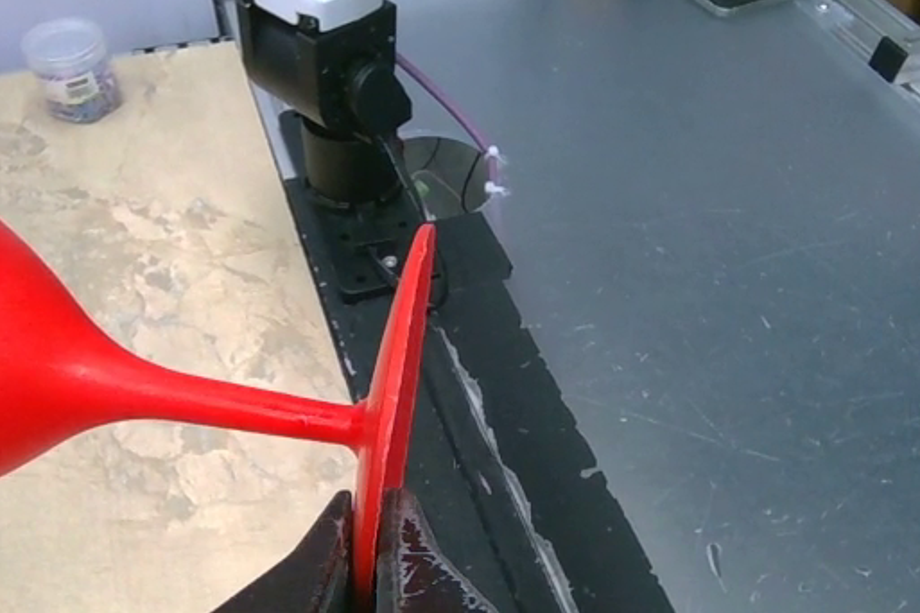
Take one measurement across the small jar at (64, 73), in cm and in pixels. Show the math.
True span ≈ 5.4 cm
Edges: (39, 82), (109, 58)
Span in the image = √((109 − 39)² + (82 − 58)²) = 74 px
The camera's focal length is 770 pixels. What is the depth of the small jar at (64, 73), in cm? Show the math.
Distance from the camera = focal length × true span / span in the image = 770 × 5.4 / 74 = 56.2 cm
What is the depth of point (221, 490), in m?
0.410
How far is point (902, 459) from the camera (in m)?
0.420
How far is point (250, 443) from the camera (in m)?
0.428
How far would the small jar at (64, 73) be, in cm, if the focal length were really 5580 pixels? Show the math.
Distance from the camera = focal length × true span / span in the image = 5580 × 5.4 / 74 = 407.2 cm
